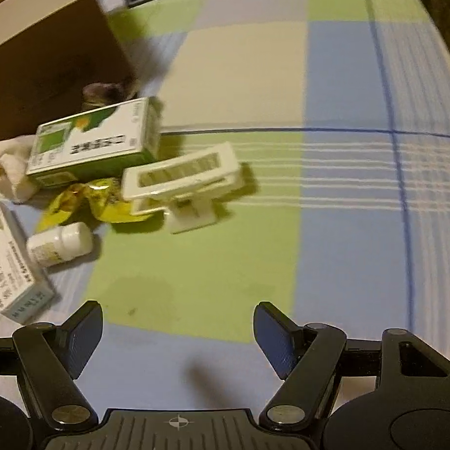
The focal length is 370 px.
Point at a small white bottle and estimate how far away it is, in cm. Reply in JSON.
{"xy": [62, 243], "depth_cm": 26.3}
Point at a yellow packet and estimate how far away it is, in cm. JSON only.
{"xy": [104, 194], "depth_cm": 29.0}
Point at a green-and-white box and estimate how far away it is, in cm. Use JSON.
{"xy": [95, 143], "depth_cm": 28.8}
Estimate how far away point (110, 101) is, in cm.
32.0
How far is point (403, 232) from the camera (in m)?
0.21
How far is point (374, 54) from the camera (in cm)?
30.3
